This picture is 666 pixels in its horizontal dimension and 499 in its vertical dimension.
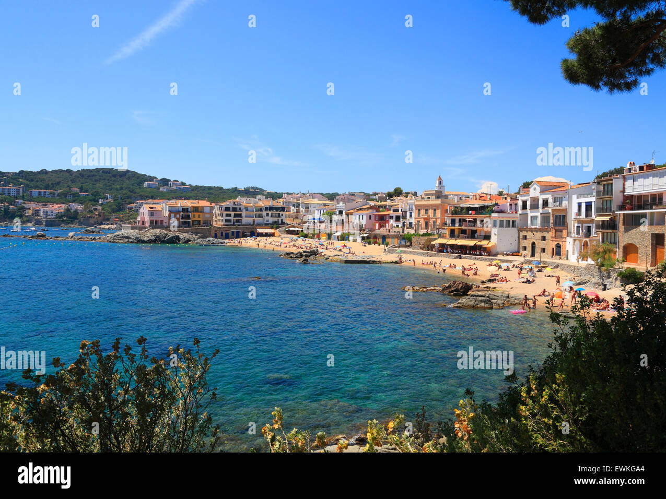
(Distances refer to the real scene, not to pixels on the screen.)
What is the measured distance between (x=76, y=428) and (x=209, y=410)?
9.51m

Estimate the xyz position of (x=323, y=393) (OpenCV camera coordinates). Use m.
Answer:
(-0.42, 6.15, 17.51)

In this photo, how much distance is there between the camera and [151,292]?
42.1 m

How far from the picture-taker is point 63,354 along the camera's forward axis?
21.9 meters

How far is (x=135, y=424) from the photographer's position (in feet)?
23.1

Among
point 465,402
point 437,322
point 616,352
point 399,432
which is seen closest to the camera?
point 616,352

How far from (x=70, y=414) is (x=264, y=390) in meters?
11.4

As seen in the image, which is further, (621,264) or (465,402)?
(621,264)

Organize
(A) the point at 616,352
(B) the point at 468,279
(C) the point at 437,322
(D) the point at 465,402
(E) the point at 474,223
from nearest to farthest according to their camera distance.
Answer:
(A) the point at 616,352
(D) the point at 465,402
(C) the point at 437,322
(B) the point at 468,279
(E) the point at 474,223

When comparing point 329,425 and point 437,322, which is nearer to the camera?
point 329,425

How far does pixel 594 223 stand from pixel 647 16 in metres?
41.0

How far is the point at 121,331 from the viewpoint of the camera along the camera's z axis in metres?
27.0

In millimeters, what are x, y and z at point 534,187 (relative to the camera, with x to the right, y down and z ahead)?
(27984, -8588, 57254)

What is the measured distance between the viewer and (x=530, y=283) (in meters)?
42.5

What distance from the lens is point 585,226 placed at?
46693 mm

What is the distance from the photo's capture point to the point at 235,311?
33.6 metres

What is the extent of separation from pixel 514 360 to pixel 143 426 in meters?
19.2

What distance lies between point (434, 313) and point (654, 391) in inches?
1100

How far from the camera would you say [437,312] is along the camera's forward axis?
3332 cm

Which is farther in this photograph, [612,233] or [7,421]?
[612,233]

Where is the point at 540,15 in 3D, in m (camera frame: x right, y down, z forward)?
(5.26, -5.91, 10.43)

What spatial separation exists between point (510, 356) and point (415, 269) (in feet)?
128

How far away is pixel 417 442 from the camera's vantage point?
1029 cm
